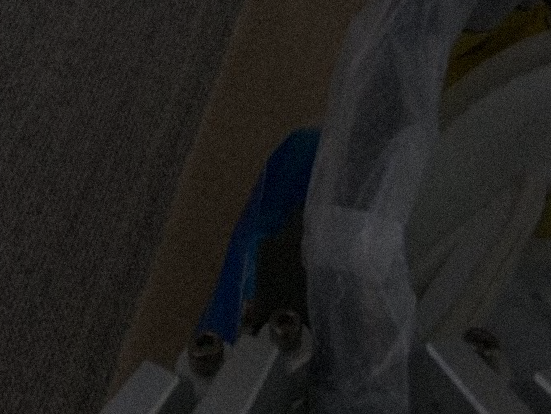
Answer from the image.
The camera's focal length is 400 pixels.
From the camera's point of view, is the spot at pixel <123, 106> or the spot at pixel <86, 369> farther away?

spot at pixel <123, 106>

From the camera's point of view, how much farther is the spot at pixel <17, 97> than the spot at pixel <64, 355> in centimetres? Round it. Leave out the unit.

5

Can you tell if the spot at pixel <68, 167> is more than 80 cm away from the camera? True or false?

false

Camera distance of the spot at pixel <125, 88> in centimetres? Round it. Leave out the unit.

42

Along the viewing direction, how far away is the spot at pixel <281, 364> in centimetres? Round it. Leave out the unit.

9

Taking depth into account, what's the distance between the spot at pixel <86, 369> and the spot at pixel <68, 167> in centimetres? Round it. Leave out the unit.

15

